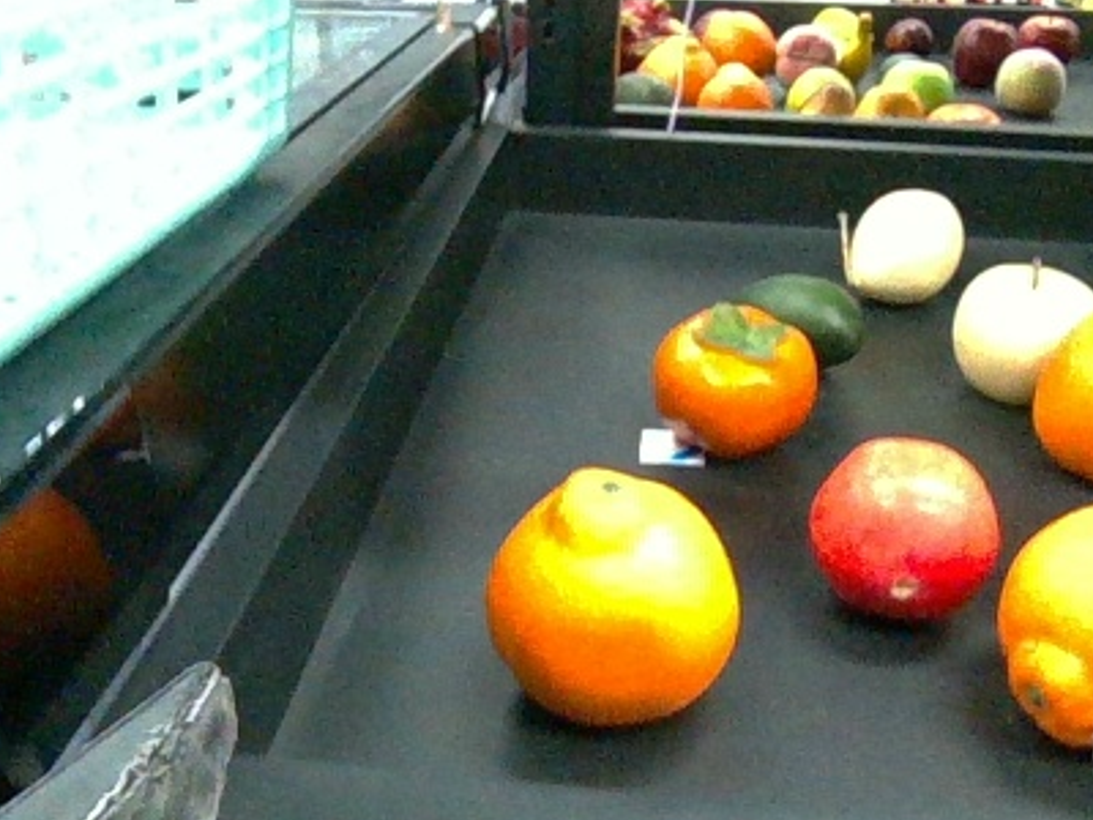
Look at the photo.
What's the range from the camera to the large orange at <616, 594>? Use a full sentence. The large orange at <616, 594> is at a depth of 38.3 cm.
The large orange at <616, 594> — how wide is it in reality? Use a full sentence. The span of the large orange at <616, 594> from edge to edge is 9.4 cm.
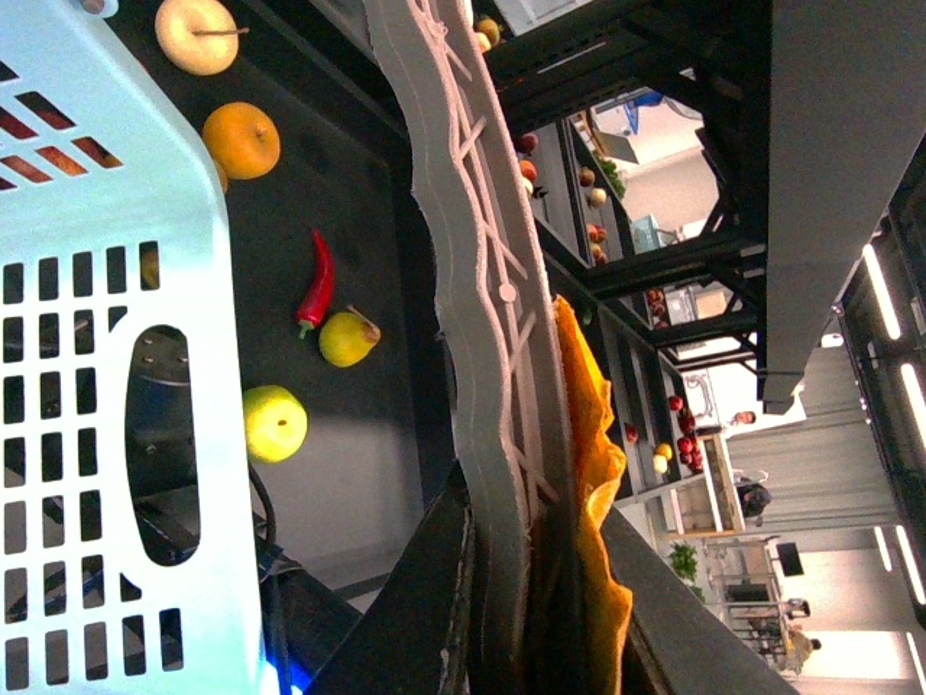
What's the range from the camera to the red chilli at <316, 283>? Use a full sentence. The red chilli at <316, 283> is at a depth of 75.0 cm.
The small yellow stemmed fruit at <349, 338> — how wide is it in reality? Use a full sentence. The span of the small yellow stemmed fruit at <349, 338> from edge to edge is 6.6 cm.
